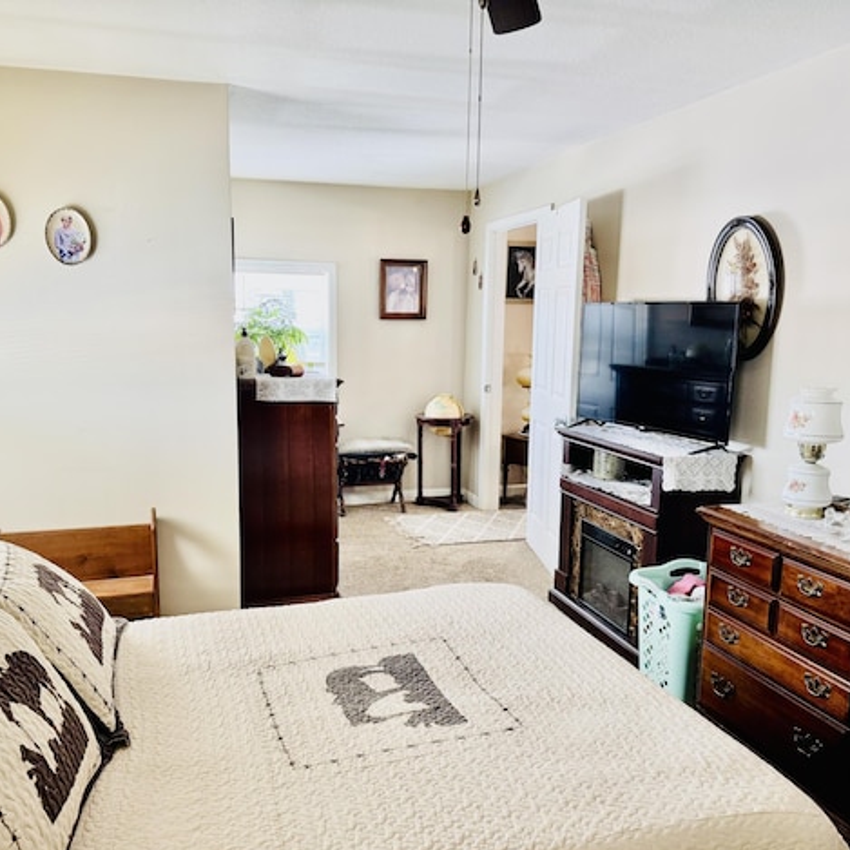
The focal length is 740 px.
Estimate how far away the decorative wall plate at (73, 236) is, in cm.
311.9
